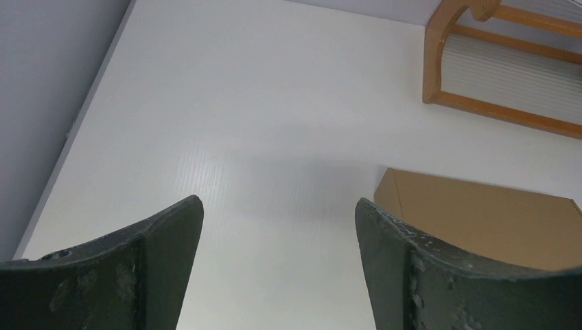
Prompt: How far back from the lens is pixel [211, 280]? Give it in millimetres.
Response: Roughly 368 mm

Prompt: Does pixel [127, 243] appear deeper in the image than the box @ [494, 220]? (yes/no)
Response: No

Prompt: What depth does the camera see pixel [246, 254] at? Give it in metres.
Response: Roughly 0.384 m

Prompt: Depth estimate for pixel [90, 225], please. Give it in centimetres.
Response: Roughly 37.8 cm

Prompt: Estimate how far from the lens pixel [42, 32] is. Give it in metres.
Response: Roughly 0.394 m

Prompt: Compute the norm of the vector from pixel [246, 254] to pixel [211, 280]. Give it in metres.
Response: Roughly 0.053 m

